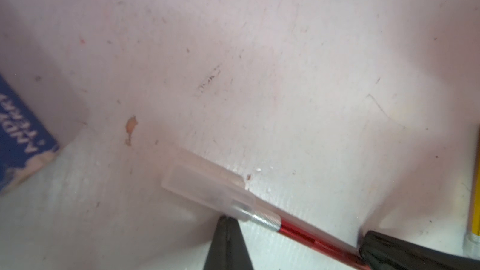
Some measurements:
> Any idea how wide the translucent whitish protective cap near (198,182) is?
17 millimeters
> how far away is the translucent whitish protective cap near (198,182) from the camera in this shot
87 millimeters
